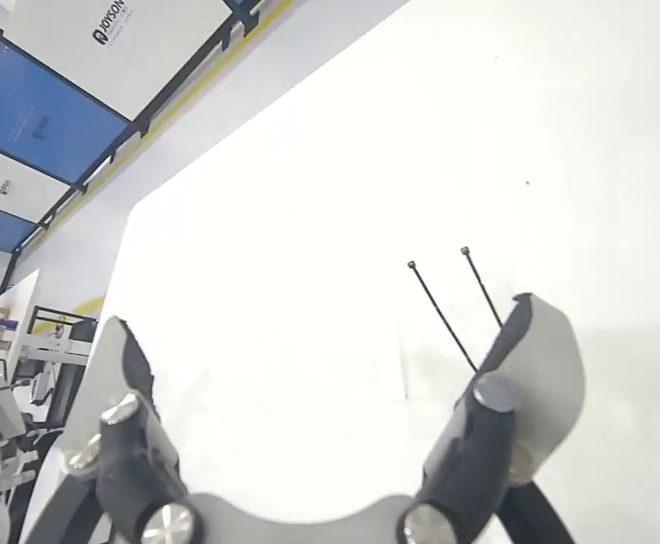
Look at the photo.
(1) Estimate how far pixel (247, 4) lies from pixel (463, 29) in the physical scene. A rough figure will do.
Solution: approximately 266 cm
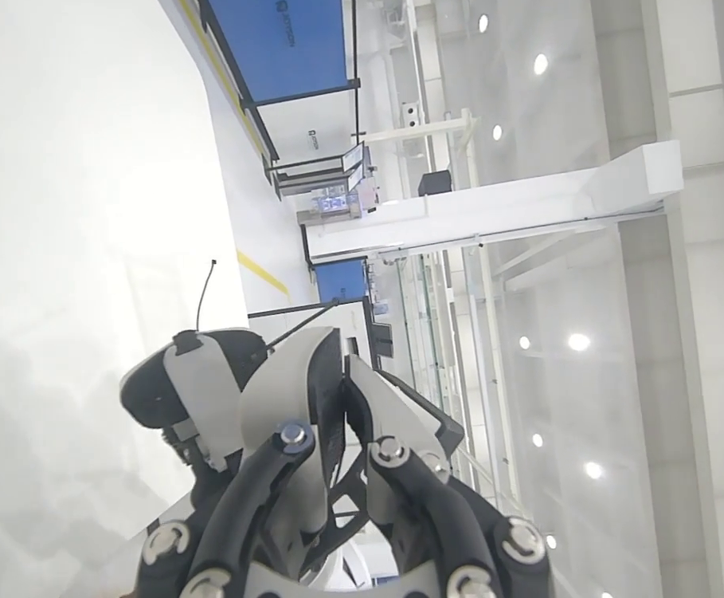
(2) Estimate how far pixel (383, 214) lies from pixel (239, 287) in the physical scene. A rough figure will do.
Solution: approximately 289 cm
